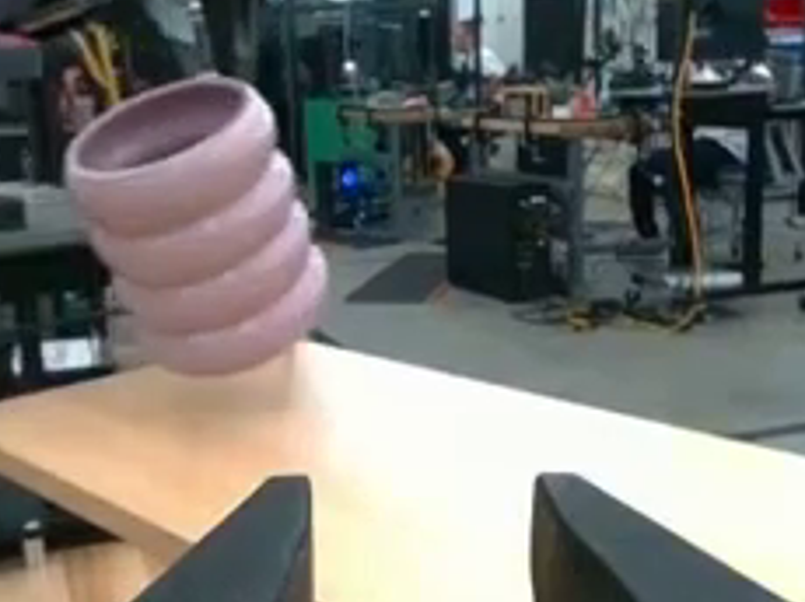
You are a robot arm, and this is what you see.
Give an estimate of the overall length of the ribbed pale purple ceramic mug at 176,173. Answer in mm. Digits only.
125

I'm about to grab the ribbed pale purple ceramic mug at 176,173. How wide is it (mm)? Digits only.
80

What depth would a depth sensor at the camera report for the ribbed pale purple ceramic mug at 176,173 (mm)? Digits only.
438

